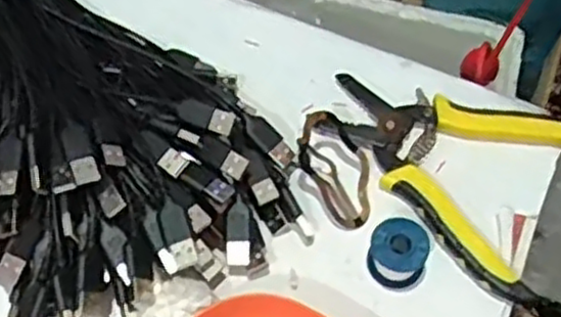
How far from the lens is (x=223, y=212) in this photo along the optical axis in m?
0.419

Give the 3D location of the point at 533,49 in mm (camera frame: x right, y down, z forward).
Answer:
(305, -131, 927)

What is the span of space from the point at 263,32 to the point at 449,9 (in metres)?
0.456

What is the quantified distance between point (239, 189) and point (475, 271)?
0.437 feet

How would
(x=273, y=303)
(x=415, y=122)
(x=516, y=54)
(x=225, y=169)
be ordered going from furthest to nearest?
1. (x=516, y=54)
2. (x=415, y=122)
3. (x=225, y=169)
4. (x=273, y=303)

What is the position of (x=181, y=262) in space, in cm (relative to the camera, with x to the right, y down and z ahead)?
(-4.8, 5.0, 37.9)

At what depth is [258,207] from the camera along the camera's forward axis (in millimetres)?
425

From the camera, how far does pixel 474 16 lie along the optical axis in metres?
0.889

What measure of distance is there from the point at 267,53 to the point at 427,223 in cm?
15.2

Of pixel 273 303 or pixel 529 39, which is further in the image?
pixel 529 39

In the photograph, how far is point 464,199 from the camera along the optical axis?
438 mm

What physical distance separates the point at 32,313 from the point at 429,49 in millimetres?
631

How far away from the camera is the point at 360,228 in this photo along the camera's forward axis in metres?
0.429

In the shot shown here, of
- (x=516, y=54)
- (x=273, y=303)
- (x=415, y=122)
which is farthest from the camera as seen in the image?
(x=516, y=54)

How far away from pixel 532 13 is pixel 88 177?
62.4 centimetres

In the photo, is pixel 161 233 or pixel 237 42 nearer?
pixel 161 233

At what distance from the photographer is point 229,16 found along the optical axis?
0.507m

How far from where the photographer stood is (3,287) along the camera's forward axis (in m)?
0.410

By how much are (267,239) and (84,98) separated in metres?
0.125

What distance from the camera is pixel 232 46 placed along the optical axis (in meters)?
0.500

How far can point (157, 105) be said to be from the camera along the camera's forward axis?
424mm

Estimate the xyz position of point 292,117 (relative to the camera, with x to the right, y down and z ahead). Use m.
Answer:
(0.008, -0.025, 0.477)

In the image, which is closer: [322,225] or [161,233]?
[161,233]
